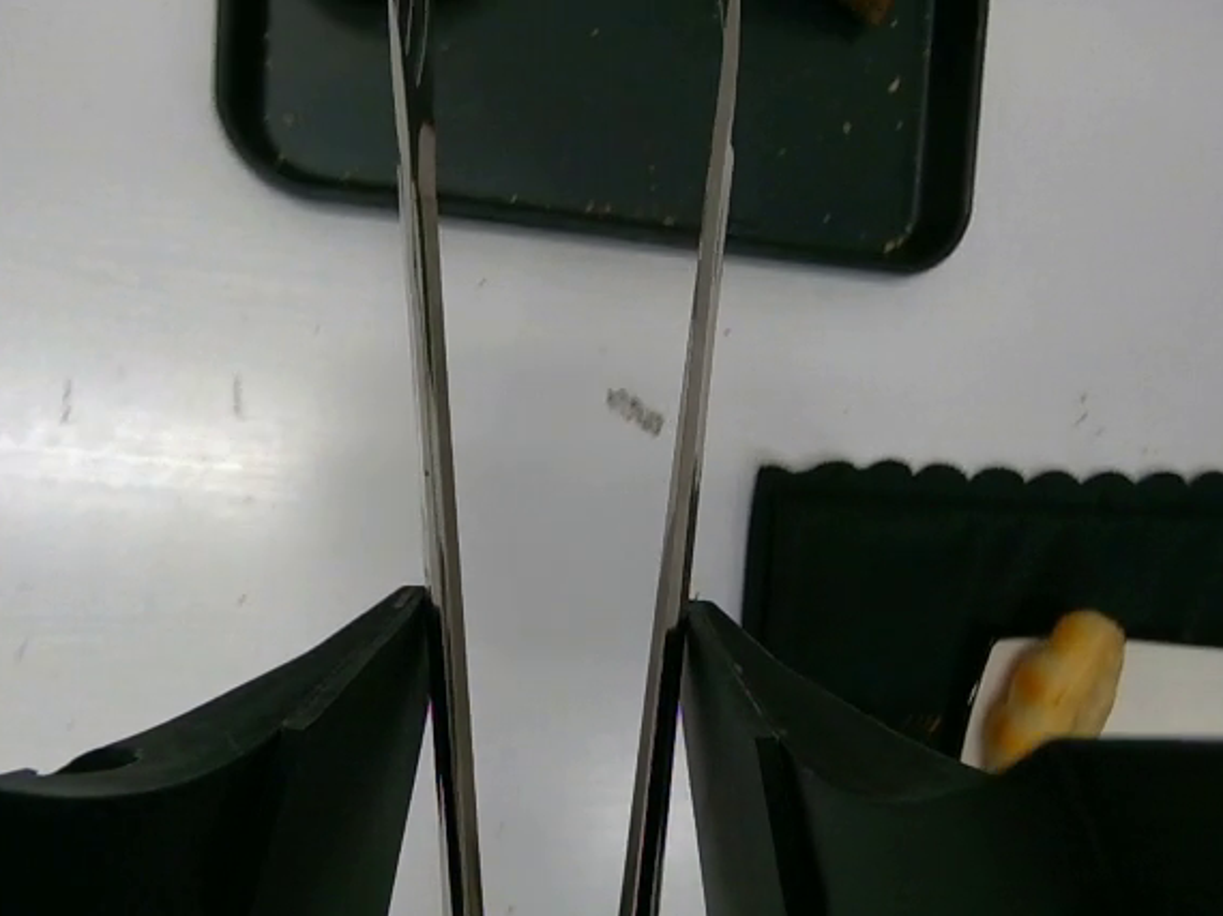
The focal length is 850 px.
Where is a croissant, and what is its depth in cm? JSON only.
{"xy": [1065, 681], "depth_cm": 40.0}
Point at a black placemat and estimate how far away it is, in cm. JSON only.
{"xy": [889, 578], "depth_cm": 42.9}
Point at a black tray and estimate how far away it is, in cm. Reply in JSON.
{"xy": [573, 99], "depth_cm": 37.4}
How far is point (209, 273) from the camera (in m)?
0.343
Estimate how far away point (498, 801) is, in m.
0.393
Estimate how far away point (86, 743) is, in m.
0.346
